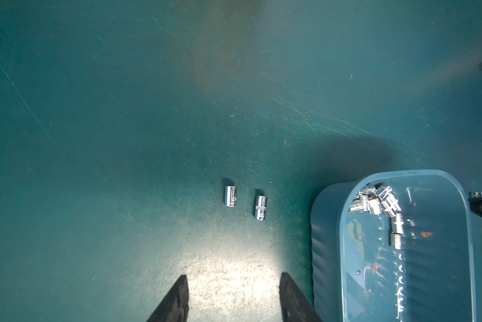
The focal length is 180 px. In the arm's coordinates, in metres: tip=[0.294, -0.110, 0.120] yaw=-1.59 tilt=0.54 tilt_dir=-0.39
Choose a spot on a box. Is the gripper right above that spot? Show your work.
Box: pixel (339, 223)
Going straight down, the gripper lands at: (214, 219)
Offset right in the picture ≈ 0.106 m
Offset up in the picture ≈ 0.006 m (measured in the arm's xy plane; from this camera angle, the point appears below the landing spot)
Picture right, in the arm's axes = (cos(yaw), sin(yaw)) = (cos(-1.59), sin(-1.59)) = (-0.019, -1.000)
Picture up, in the arm's axes = (-sin(yaw), cos(yaw)) = (1.000, -0.019)
Move = offset right × picture right + offset up × picture up = 0.106 × (-0.019, -1.000) + 0.006 × (1.000, -0.019) = (0.004, -0.106) m
Goal = tip + move = (0.294, -0.110) + (0.004, -0.106) = (0.298, -0.216) m
Length of the move = √(0.004² + (-0.106)²) = 0.106 m
Lined up (within 0.02 m)? 0.106 ≥ 0.02, so no
